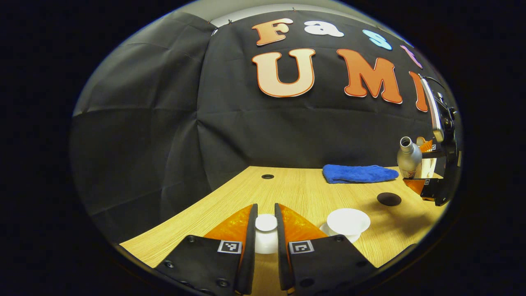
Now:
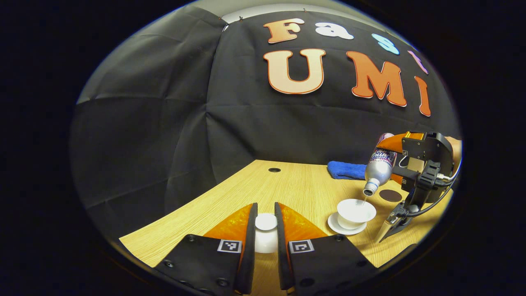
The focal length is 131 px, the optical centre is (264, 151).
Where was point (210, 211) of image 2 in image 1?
[200, 222]
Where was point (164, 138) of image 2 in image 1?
[155, 148]
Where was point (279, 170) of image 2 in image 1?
[272, 176]
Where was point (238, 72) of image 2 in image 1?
[228, 77]
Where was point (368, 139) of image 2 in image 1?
[364, 139]
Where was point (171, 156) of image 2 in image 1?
[163, 166]
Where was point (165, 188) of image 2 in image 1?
[160, 198]
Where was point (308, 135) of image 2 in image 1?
[301, 138]
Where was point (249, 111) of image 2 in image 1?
[240, 117]
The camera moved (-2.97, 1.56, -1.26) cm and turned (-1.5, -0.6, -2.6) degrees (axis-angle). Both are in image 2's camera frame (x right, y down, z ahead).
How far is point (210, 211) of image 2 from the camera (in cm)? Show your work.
Same point in image 1: (200, 222)
Lens distortion: too large to triangulate
Depth by eye ≈ 25.2 cm
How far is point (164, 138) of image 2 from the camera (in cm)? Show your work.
Same point in image 1: (155, 148)
Lens distortion: too large to triangulate
Depth by eye ≈ 39.8 cm
